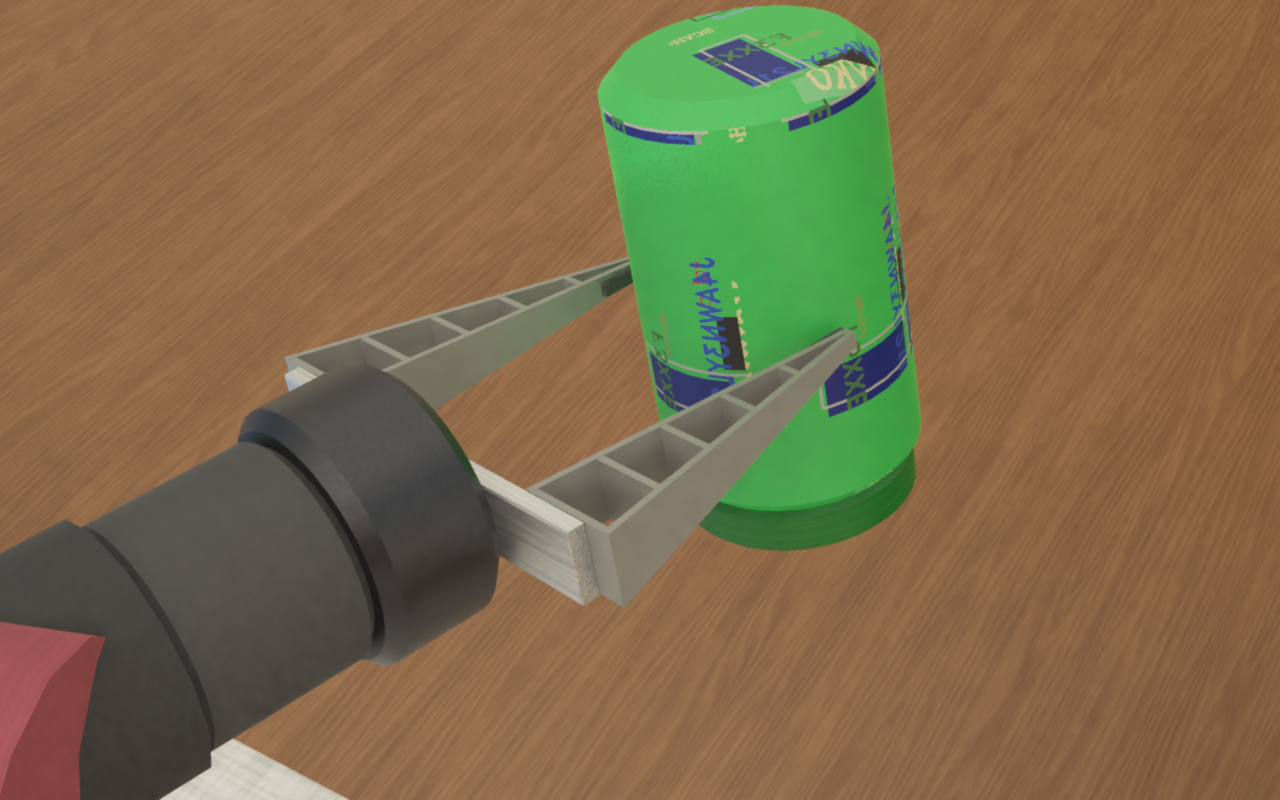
Relative to the camera, is point (605, 66) nearer than the jar at pixel (771, 253)? Return a boolean.
=> False
how far away is point (412, 179) from the camera in this shot
Report lengths in feet. Just the number.
=> 7.3
Range to point (542, 758)? Report lengths in feet. Just the number.
=> 5.4
